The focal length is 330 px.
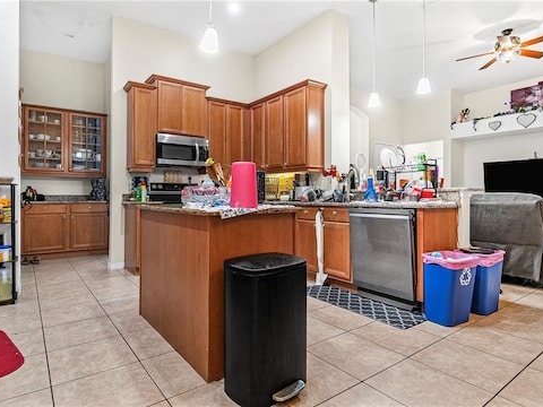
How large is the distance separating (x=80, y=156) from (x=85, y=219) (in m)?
1.09

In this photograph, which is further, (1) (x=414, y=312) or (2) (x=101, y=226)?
(2) (x=101, y=226)

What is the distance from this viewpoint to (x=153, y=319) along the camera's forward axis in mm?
2479

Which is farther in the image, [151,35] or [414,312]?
[151,35]

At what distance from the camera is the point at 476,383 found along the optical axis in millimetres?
1814

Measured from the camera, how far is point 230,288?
5.40 ft

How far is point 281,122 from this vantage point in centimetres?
500

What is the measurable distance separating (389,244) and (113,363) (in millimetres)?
2322

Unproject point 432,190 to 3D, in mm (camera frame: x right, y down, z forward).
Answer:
(1533, -124, 3233)

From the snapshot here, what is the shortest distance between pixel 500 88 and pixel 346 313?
7445mm

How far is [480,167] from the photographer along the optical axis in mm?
7899

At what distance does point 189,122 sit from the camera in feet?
16.0

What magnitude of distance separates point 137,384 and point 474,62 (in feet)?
24.3

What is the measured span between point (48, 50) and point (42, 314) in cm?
478

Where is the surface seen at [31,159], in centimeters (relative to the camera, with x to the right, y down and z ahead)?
(-382, -69, 513)

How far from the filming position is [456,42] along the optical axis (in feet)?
18.4

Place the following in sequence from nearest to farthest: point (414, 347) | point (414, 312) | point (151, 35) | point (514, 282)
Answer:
point (414, 347) → point (414, 312) → point (514, 282) → point (151, 35)

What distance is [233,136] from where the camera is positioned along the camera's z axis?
5.48 meters

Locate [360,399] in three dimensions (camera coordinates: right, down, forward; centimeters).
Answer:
(43, 96, 165)

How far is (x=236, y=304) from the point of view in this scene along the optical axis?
1.60m

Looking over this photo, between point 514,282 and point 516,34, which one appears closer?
point 514,282

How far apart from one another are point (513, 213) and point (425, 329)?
192 cm

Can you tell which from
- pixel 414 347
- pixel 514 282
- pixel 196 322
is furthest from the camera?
pixel 514 282
